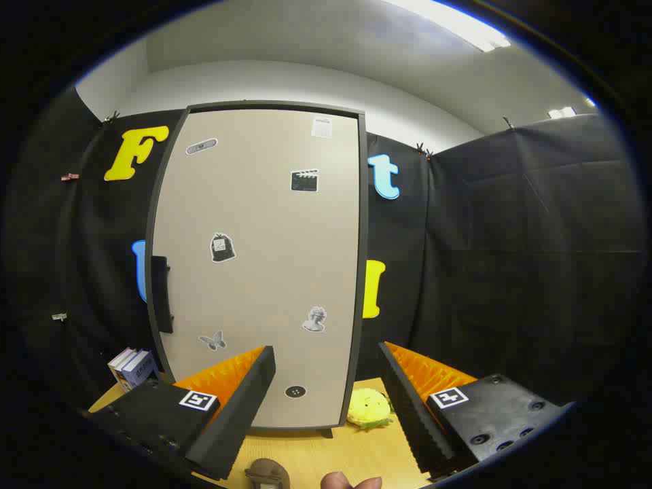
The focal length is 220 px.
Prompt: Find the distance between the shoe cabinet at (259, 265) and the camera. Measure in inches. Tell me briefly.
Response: Looking through the camera, the shoe cabinet at (259, 265) is about 11.0 inches away.

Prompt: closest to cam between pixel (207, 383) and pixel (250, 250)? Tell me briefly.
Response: Between pixel (207, 383) and pixel (250, 250), the lens is nearest to pixel (207, 383).

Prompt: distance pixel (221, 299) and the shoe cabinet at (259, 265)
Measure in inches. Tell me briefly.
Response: Between pixel (221, 299) and the shoe cabinet at (259, 265), the distance is 3.0 inches.

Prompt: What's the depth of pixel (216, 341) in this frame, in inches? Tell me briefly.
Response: Pixel (216, 341) is at a depth of 10.3 inches.

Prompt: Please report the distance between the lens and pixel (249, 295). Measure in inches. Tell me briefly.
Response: The camera sees pixel (249, 295) at a depth of 10.8 inches.

